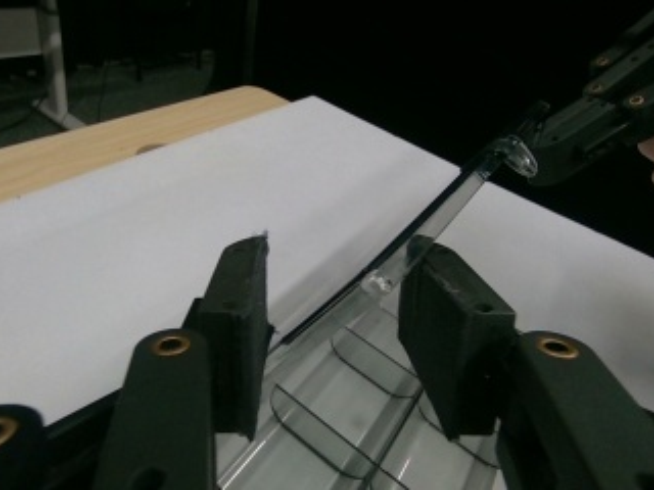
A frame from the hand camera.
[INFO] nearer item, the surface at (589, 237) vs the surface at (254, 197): the surface at (254, 197)
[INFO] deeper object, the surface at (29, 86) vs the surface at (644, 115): the surface at (29, 86)
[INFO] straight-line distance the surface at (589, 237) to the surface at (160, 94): 75.7 inches
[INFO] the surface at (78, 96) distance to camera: 68.9 inches
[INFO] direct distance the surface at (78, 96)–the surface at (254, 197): 69.6 inches
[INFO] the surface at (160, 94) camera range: 77.2 inches
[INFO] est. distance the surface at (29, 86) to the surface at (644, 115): 82.0 inches
